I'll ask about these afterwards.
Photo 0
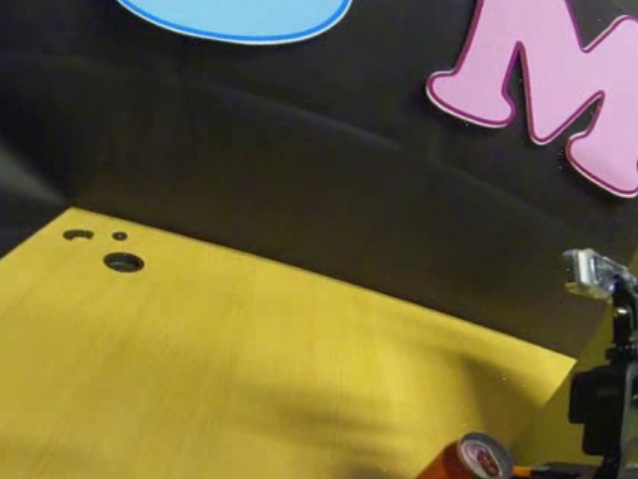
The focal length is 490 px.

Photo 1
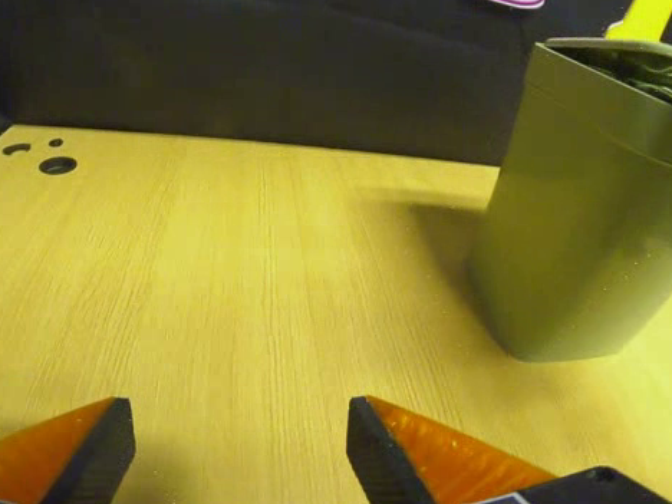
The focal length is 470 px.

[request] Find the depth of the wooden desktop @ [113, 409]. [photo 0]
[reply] Maybe 0.360 m.
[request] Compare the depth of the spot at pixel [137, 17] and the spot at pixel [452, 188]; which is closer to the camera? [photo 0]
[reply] The spot at pixel [137, 17] is closest.
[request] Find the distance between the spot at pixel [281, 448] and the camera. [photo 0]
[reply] Around 0.396 m.
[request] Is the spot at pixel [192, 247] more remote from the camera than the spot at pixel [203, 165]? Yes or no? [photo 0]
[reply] yes
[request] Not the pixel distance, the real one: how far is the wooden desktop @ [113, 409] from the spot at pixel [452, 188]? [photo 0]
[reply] Best guess: 0.515 m.
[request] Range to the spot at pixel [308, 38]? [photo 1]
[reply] Maybe 0.548 m.
